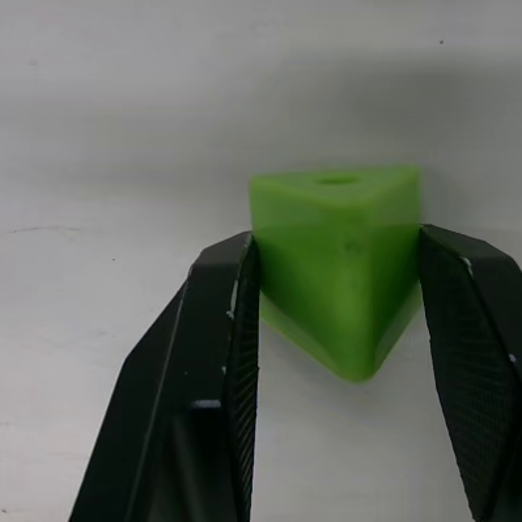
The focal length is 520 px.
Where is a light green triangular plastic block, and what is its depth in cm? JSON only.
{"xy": [335, 263], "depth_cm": 8.0}
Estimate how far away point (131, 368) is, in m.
0.064
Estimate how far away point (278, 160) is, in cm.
9.8
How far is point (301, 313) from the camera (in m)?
0.089
